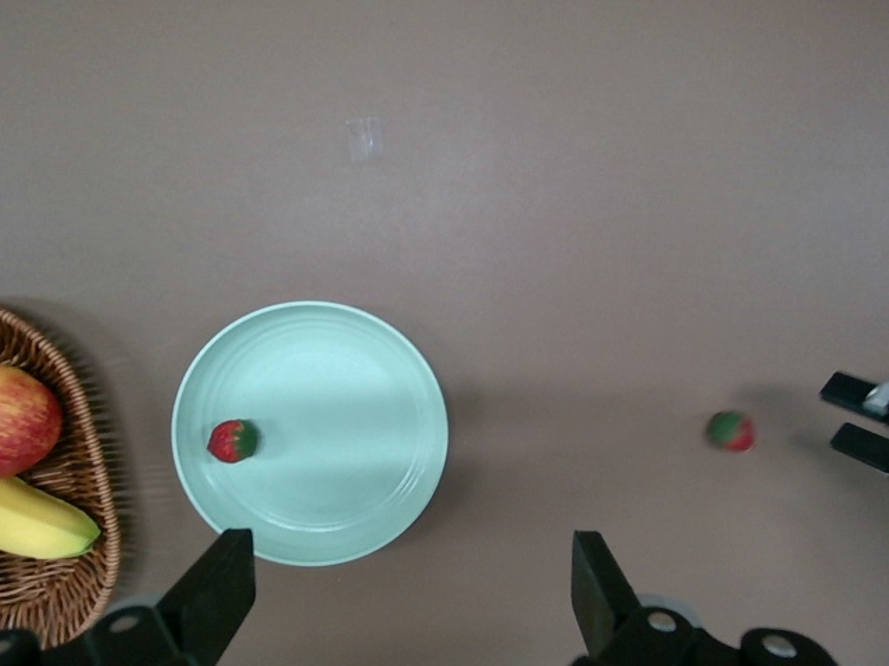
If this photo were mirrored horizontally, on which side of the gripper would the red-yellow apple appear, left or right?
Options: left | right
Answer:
right
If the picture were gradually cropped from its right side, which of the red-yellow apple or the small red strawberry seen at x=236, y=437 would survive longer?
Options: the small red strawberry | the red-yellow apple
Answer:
the red-yellow apple
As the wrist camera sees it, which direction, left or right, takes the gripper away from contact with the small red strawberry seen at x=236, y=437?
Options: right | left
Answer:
right
